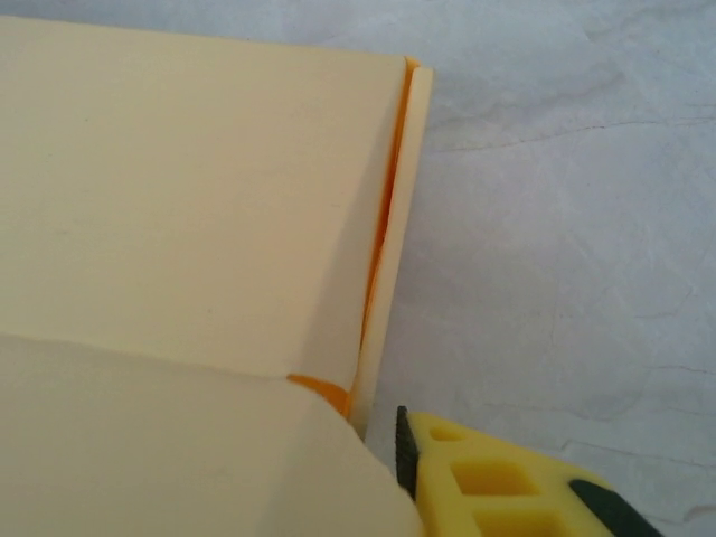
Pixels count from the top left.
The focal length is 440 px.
> Who's closer to the camera, the spot at pixel (620, 200) or the spot at pixel (465, 417)?
The spot at pixel (465, 417)
> What's the 3D distance the spot at pixel (568, 125) to the spot at pixel (620, 200)?
34 millimeters
> Give the depth of the spot at pixel (394, 22) relative to the camera.
184 millimeters
> what depth is the spot at pixel (694, 486) at
122 millimeters
> Estimate the camera's range to the spot at pixel (450, 83).
172 millimeters
> Report the depth value at the spot at pixel (703, 276).
142 millimeters
> Distance of the spot at pixel (568, 125) from the lens?
163 millimeters
